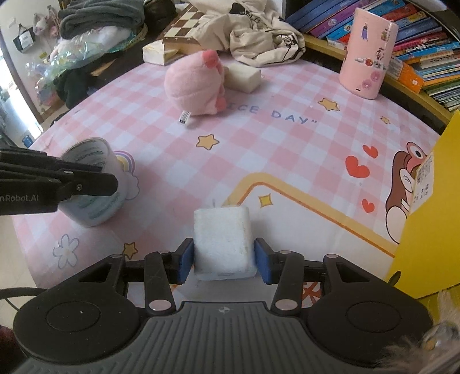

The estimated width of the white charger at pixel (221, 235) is 37 mm.
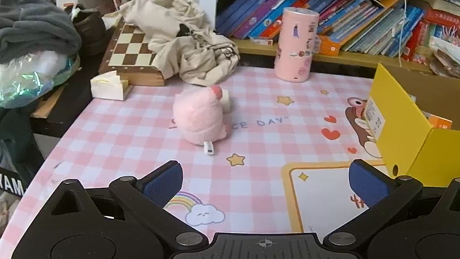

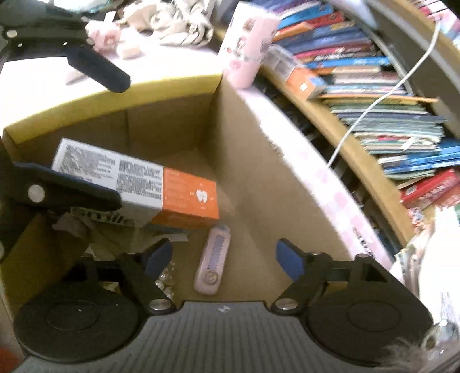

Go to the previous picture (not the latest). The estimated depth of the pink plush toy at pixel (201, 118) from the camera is 349 mm.
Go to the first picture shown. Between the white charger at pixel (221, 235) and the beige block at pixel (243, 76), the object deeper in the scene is the beige block.
